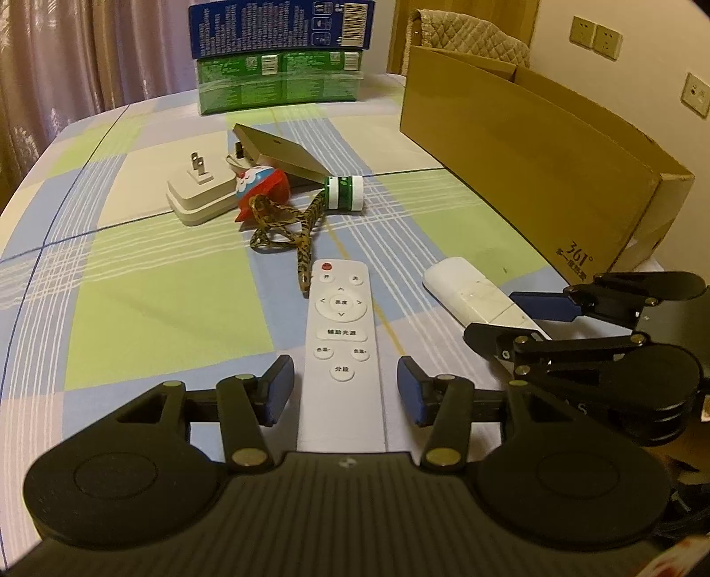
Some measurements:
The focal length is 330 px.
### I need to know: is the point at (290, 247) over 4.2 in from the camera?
yes

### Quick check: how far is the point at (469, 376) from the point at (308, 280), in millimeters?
Straight line: 120 mm.

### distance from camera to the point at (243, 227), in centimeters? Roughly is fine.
About 26 cm from the camera.

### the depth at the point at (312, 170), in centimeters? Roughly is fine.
I'd estimate 29 cm.

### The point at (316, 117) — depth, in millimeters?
I'd estimate 443 mm.

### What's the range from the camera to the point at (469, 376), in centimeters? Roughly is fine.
About 18 cm.

